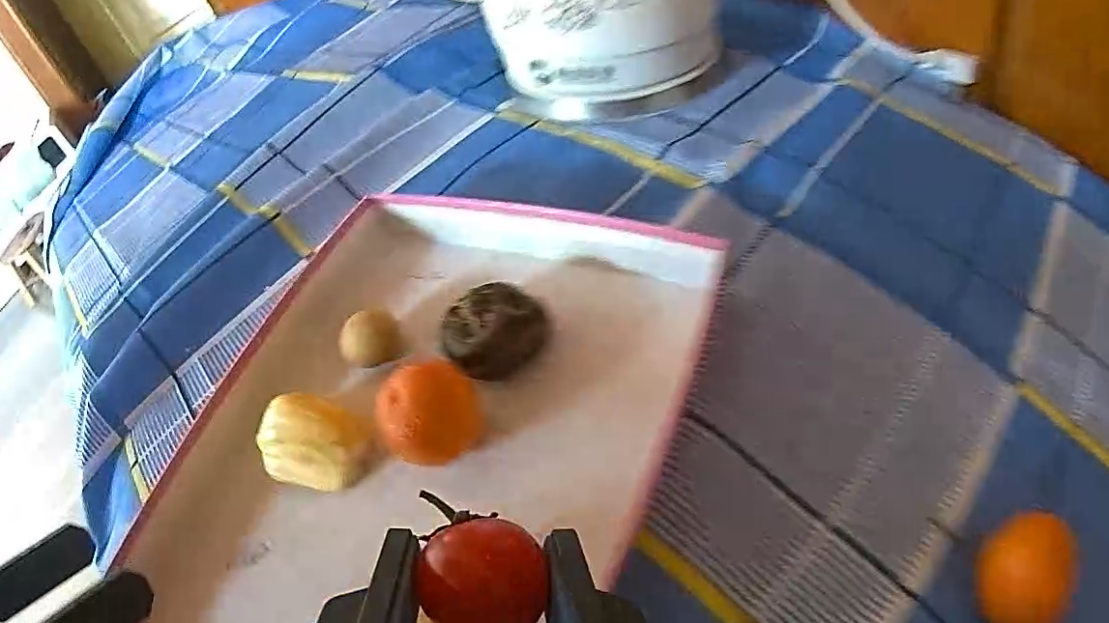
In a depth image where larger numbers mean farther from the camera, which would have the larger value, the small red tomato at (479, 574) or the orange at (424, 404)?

the orange

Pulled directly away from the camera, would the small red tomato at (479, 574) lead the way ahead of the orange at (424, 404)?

no

